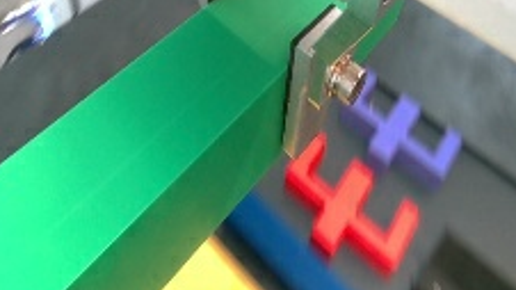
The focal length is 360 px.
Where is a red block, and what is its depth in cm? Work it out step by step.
Position in the image: (341, 218)
Edges: (320, 246), (373, 178)
Size in pixels = √((373 - 320)² + (246 - 178)²) = 86 px
Physical size ≈ 10.3 cm
Distance from the camera = focal length × physical size / size in pixels = 360 × 10.3 / 86 = 43.1 cm
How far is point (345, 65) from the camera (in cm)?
12.0
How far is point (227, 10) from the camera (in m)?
0.144
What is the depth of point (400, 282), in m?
0.427
